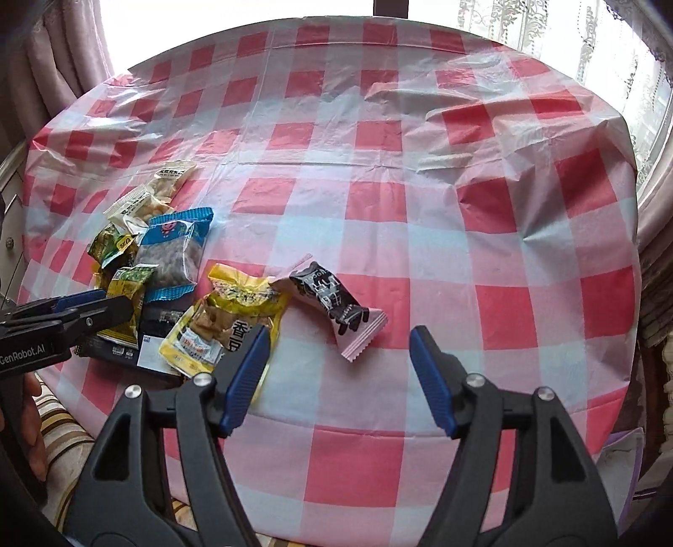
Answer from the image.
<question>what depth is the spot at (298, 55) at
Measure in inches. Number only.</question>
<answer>12.5</answer>
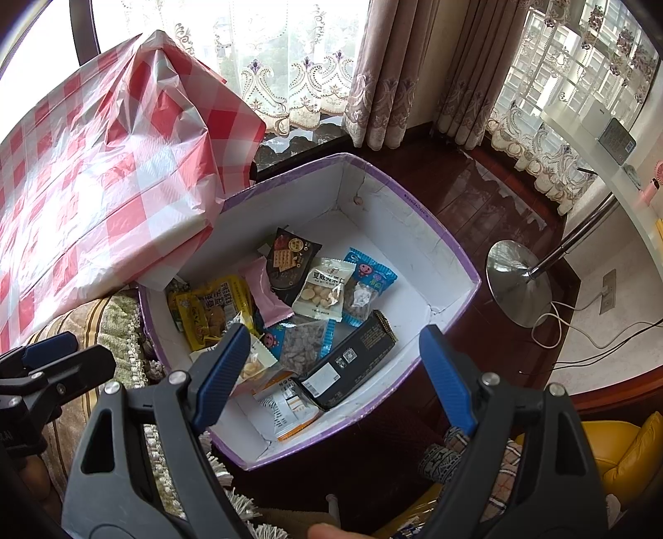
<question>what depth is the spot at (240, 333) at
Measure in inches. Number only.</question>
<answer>4.1</answer>
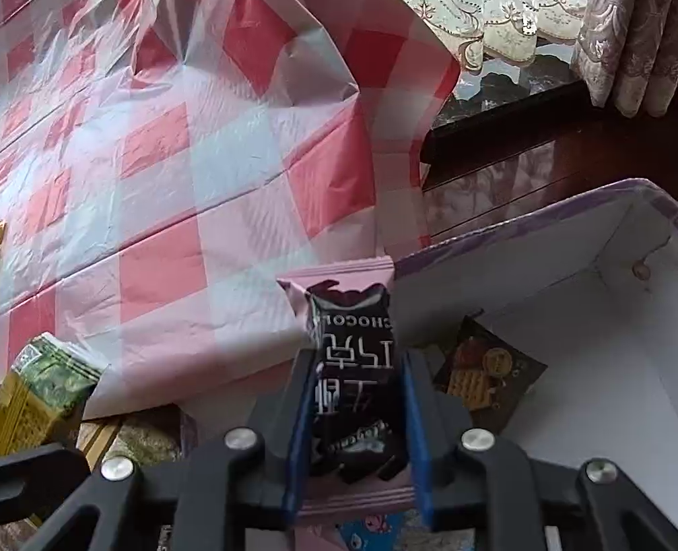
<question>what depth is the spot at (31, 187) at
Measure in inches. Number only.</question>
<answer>11.4</answer>
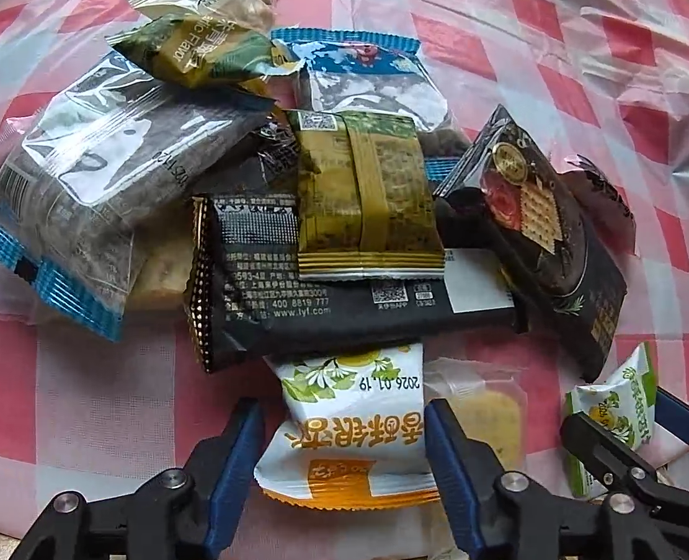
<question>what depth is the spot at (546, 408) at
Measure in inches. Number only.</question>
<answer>6.1</answer>
